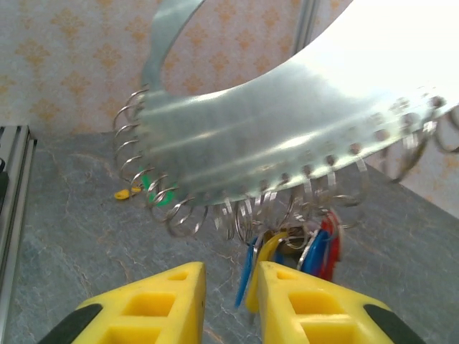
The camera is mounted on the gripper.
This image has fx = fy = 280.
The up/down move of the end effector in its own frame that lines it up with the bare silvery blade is 0.048 m up.
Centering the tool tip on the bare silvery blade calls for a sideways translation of 0.039 m right.
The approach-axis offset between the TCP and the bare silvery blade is 0.040 m.
